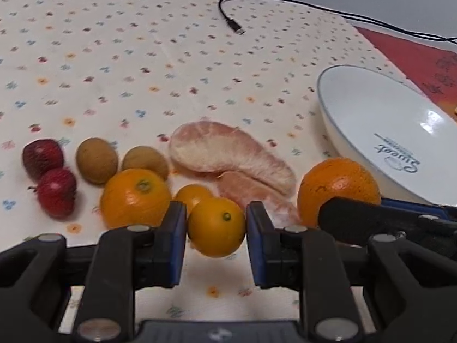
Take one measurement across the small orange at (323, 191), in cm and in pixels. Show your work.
Actual size ≈ 3.6 cm
Endpoints: (297, 202), (371, 174)
Apparent size = sqrt((371 - 297)^2 + (202 - 174)^2) = 79 px
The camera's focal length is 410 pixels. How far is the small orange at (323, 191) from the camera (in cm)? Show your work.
Distance = focal length * actual size / apparent size = 410 * 3.6 / 79 = 18.7 cm
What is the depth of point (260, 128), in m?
0.324
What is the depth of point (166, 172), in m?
0.231
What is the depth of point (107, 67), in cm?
31.9
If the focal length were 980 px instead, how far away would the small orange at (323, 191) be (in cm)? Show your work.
Distance = focal length * actual size / apparent size = 980 * 3.6 / 79 = 44.7 cm
